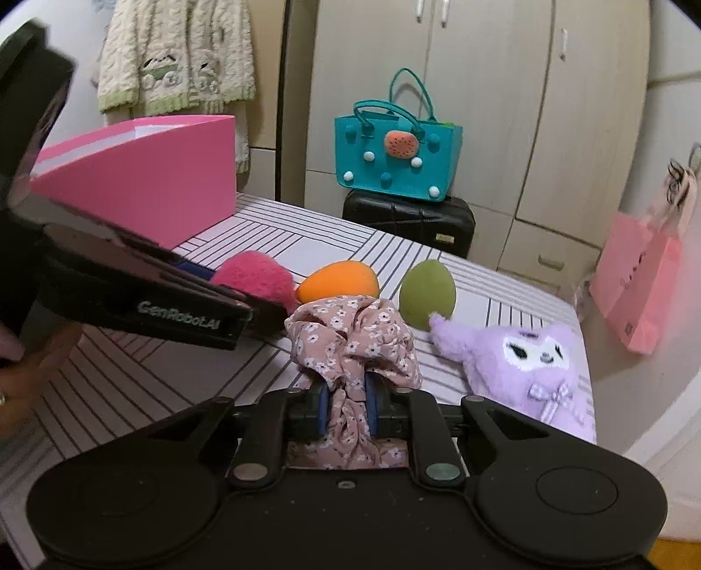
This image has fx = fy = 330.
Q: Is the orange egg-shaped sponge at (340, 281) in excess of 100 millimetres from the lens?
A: yes
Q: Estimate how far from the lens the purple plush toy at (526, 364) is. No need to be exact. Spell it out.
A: one hundred forty-seven millimetres
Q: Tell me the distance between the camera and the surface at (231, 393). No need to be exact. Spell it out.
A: one hundred fifty-eight millimetres
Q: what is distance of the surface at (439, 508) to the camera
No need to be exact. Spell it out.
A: fifty millimetres
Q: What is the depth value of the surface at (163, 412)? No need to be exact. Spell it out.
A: one hundred forty-one millimetres
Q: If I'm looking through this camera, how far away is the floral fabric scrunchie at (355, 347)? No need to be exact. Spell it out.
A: one hundred thirty-nine millimetres
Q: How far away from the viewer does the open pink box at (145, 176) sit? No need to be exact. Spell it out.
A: two hundred three millimetres
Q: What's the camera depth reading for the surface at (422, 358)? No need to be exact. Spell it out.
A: one hundred ninety-three millimetres
